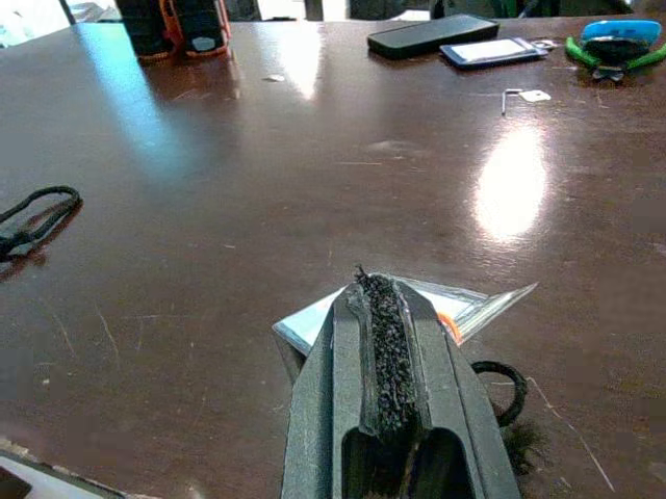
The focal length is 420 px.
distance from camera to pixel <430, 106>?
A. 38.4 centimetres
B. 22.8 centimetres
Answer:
A
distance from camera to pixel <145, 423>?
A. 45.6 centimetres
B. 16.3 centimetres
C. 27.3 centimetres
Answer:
B
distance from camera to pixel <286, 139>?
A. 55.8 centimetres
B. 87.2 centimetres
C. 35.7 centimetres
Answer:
C
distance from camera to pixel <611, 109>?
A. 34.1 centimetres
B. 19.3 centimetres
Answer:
A
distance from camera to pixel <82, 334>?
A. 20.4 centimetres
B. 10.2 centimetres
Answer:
A
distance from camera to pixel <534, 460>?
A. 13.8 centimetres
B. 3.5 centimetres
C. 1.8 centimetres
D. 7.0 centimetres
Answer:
A
